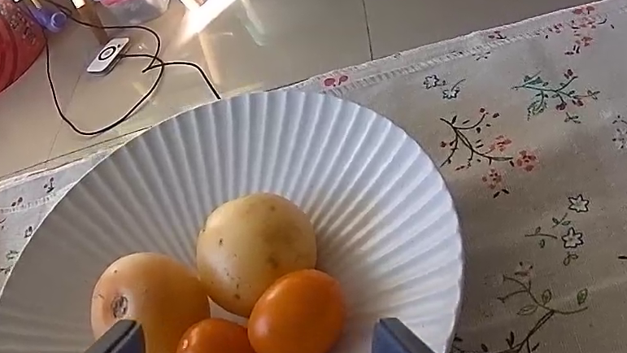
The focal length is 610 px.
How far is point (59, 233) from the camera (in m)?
0.292
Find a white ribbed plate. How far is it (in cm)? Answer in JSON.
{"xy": [377, 199], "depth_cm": 23.4}
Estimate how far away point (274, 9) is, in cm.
104.5
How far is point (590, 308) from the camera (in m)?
0.196
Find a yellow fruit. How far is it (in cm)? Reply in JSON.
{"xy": [147, 287], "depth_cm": 22.9}
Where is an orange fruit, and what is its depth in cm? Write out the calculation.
Location: (296, 320)
Opposite edges: (268, 288), (329, 349)
Span in pixels = sqrt((329 - 268)^2 + (349 - 288)^2) = 86 px
Actual span: about 3.0 cm
Depth = focal length * actual span / span in pixels = 610 * 3.0 / 86 = 21.3 cm
